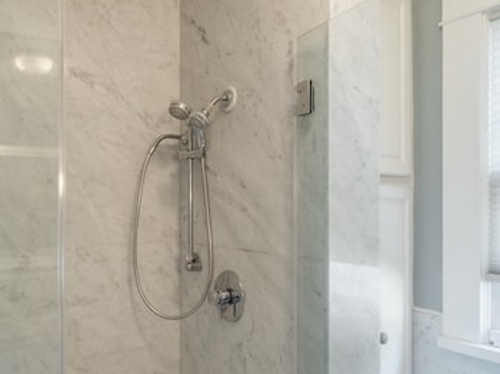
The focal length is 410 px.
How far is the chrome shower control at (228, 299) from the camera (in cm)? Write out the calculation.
Endpoints: (231, 270), (226, 320)
Physical size ≈ 20.0 cm
Size in pixels = √((231 - 226)² + (320 - 270)²) = 50 px
Distance from the camera = focal length · physical size / size in pixels = 410 · 20.0 / 50 = 164.0 cm
